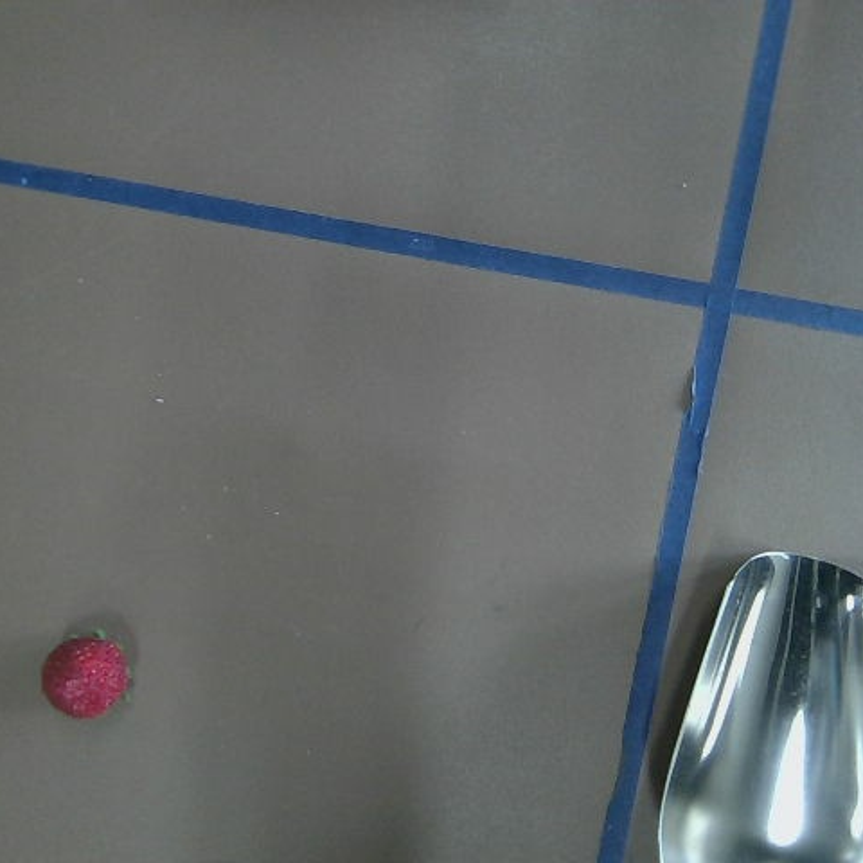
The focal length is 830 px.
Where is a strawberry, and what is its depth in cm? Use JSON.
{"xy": [85, 669], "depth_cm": 32.0}
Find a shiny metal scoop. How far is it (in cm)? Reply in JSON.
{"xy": [800, 765], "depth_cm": 31.1}
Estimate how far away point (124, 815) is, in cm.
34.2
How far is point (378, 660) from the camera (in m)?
0.336
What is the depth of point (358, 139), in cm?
33.5
